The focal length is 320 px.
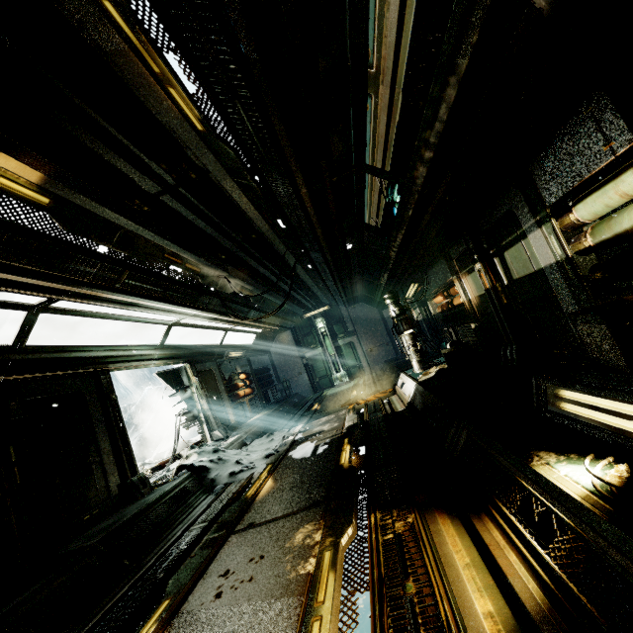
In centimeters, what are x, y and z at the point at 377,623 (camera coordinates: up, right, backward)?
(-198, 39, -204)

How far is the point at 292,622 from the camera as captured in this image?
236 centimetres

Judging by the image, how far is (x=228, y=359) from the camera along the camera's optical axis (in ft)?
44.9

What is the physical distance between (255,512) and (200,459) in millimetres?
3496

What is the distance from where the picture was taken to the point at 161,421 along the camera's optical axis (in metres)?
22.1

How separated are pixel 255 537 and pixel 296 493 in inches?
40.0

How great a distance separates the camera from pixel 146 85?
2.97 m

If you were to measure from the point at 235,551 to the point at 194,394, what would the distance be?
7094mm

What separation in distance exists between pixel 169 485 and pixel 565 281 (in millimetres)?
7637

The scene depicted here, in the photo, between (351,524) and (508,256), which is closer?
(351,524)

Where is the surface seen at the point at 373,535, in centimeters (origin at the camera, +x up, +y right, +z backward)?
(-206, 54, -298)

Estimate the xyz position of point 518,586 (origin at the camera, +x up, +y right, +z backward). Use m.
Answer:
(-1.69, 1.27, -1.98)

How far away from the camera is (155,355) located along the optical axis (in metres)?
8.45

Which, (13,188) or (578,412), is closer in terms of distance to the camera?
(578,412)

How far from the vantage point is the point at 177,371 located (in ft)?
34.4

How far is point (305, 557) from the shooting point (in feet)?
10.2

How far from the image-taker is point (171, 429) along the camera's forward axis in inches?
837

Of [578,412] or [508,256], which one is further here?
[508,256]

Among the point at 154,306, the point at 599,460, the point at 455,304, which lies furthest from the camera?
the point at 455,304

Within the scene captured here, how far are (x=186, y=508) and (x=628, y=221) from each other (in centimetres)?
749

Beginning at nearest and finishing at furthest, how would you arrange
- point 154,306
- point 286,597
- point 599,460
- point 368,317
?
point 599,460, point 286,597, point 154,306, point 368,317

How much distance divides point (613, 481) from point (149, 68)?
462 centimetres

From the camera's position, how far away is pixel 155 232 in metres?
5.43
